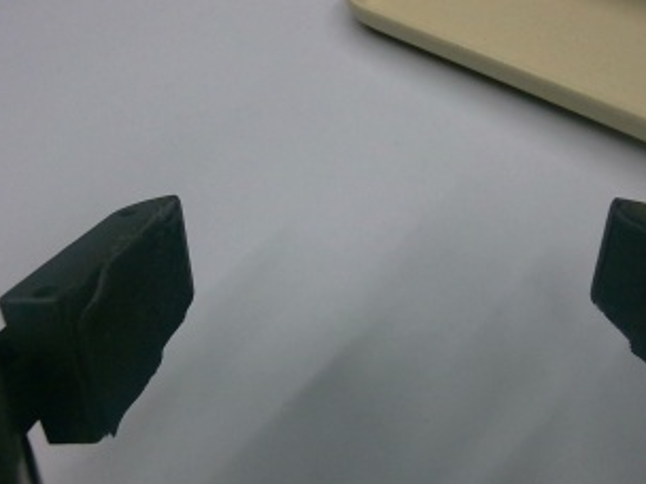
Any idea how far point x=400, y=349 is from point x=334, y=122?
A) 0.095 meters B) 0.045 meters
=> A
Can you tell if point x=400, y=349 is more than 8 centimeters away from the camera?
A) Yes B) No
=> A
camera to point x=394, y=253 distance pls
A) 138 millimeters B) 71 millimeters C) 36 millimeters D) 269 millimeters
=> A
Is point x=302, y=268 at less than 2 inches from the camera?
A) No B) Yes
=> A
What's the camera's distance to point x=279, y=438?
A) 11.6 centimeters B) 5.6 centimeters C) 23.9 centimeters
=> A
